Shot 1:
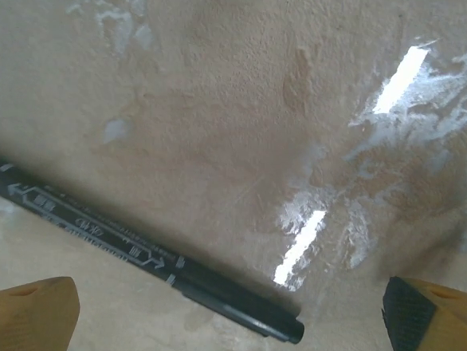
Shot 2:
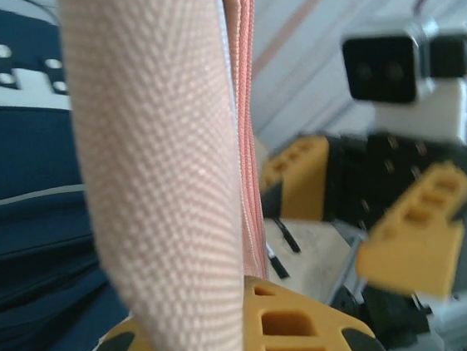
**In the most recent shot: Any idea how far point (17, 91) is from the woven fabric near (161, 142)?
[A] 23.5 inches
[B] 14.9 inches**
B

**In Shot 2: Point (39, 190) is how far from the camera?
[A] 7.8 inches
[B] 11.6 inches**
B

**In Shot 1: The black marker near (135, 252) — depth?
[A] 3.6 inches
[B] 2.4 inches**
A

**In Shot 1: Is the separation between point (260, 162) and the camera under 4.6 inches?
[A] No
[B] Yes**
B

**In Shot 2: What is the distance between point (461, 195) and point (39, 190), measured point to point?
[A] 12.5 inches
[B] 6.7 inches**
A

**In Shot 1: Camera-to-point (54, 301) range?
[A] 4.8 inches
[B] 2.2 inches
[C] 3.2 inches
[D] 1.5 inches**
C

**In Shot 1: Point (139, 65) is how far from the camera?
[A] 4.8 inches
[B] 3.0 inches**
B

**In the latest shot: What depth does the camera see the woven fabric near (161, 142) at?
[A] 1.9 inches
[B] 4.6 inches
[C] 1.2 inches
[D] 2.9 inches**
A

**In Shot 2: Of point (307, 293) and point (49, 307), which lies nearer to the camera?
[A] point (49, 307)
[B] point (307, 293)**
A

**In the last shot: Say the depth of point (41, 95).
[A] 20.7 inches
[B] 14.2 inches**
B

